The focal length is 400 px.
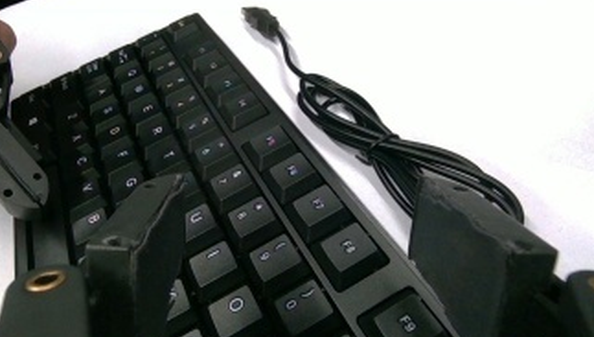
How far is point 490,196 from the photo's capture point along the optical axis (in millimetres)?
147

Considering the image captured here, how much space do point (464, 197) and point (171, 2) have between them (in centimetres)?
29.0

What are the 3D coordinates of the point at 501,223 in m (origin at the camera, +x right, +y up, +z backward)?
(0.037, -0.010, -0.076)

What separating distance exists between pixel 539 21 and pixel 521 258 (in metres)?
0.20

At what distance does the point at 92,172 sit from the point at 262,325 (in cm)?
10.6

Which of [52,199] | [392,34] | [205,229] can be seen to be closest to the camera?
[205,229]

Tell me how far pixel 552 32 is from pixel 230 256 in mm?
200

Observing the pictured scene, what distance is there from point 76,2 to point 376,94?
29.0cm

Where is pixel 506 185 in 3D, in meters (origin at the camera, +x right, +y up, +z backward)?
(0.080, -0.006, -0.161)

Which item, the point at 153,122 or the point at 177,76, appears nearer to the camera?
the point at 153,122

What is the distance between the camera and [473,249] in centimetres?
7.6

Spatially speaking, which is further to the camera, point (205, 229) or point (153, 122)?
point (153, 122)

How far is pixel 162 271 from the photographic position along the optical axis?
7.5cm

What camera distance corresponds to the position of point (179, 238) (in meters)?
0.08

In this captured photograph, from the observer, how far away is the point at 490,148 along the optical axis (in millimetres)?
173

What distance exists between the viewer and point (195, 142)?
172 mm

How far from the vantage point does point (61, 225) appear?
156 millimetres

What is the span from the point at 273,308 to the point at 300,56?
0.520 feet

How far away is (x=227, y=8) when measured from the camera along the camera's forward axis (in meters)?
0.29

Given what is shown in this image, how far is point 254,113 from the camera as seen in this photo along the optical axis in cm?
17.8

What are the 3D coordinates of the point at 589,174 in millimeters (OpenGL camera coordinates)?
(109, -2, -160)

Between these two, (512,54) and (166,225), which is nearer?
(166,225)

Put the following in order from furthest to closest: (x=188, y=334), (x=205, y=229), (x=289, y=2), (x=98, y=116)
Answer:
(x=289, y=2), (x=98, y=116), (x=205, y=229), (x=188, y=334)
